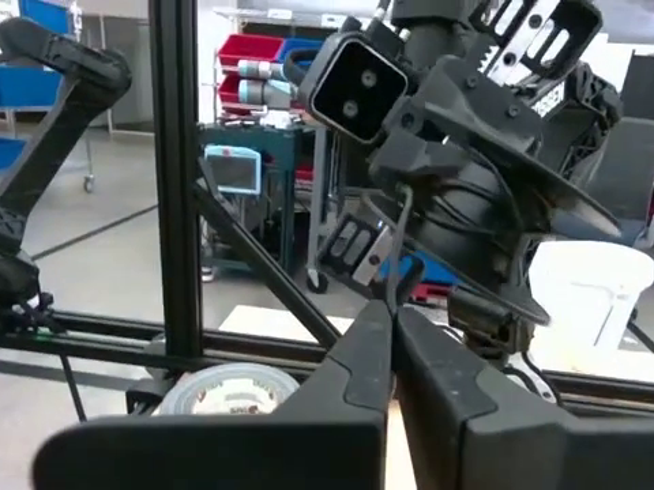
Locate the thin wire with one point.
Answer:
(395, 252)

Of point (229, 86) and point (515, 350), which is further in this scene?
point (229, 86)

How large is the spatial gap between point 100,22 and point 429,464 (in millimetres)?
5622

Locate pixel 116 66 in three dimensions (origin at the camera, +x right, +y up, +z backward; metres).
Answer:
(-0.256, 0.219, -0.550)

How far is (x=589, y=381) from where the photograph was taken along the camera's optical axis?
0.53 m

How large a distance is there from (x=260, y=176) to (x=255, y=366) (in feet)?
6.05

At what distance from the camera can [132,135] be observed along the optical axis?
20.359 ft

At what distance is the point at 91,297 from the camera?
2.30 m

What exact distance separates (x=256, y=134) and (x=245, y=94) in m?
0.24

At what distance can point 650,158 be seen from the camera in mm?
2354

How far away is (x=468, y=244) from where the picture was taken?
0.20 meters

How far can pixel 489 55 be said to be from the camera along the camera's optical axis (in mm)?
220

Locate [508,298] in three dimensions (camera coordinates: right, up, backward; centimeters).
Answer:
(9.0, -2.6, -21.2)

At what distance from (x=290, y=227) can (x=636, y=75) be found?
342.0 cm

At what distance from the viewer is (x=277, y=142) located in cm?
225.1

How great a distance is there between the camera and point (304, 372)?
0.53 m

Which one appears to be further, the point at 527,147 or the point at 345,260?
the point at 345,260

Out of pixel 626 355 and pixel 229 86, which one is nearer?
pixel 626 355
